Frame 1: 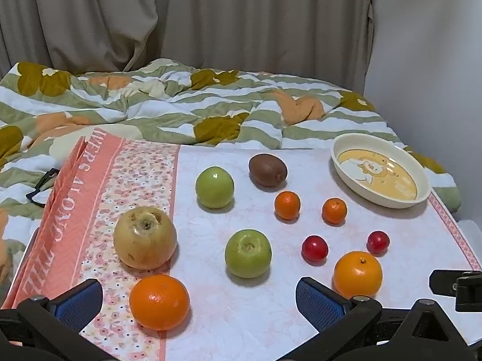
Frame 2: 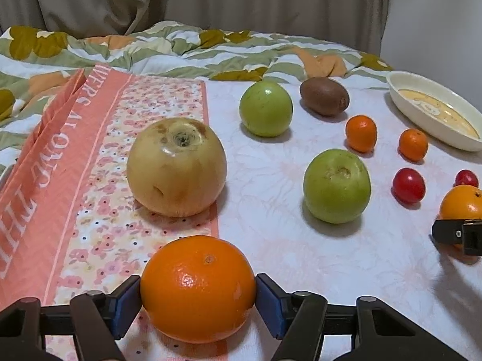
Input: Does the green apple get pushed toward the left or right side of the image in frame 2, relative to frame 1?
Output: right
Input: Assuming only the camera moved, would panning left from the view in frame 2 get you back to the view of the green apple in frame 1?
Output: no
